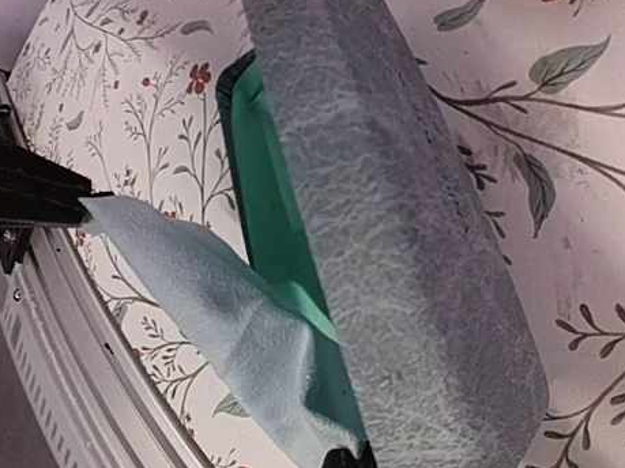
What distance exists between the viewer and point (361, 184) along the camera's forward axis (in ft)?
0.233

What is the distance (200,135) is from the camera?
8.67 inches

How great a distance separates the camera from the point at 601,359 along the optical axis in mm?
114

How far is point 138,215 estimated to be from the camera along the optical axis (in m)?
0.115

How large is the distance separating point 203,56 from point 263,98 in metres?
0.061

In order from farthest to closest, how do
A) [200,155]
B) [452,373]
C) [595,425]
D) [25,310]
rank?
[25,310] > [200,155] > [595,425] > [452,373]

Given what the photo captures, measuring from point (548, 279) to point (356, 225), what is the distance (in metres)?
0.086

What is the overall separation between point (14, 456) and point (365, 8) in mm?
415

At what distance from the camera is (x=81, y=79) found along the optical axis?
0.313 metres

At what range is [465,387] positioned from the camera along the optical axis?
61mm

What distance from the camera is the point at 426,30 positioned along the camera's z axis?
16.1 cm

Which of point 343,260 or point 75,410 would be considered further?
point 75,410

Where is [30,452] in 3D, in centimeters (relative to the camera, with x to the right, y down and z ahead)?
(-22.2, 16.8, 29.0)

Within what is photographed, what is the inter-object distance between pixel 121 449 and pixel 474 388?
23.1 centimetres

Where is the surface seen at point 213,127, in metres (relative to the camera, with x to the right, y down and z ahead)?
(-0.048, -0.051, 0.216)

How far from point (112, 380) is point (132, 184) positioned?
0.360 feet

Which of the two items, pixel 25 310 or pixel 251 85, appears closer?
pixel 251 85

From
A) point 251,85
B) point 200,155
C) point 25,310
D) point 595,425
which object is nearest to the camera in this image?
point 595,425

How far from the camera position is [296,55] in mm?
81

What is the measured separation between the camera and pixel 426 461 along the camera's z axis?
0.060 m

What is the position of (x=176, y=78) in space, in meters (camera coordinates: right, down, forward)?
(-0.076, -0.085, 0.240)

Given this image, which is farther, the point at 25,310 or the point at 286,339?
the point at 25,310
